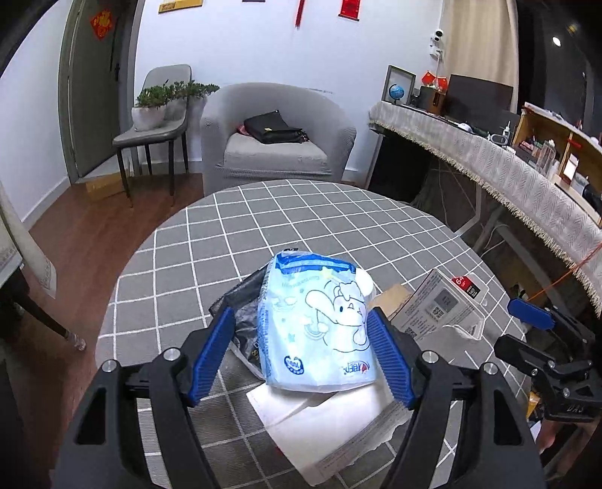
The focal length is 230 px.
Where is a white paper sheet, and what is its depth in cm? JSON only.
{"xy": [327, 425], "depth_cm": 8.3}
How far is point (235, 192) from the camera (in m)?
0.317
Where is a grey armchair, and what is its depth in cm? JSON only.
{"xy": [278, 151], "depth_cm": 98.8}
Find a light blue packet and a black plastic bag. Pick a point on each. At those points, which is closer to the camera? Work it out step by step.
Light blue packet: pixel (316, 320), depth ~ 10.3 cm
Black plastic bag: pixel (241, 293), depth ~ 13.3 cm
Compare the depths: 10.3 < 13.3
Answer: light blue packet
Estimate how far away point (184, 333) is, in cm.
15.2
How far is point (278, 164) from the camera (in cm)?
98.4
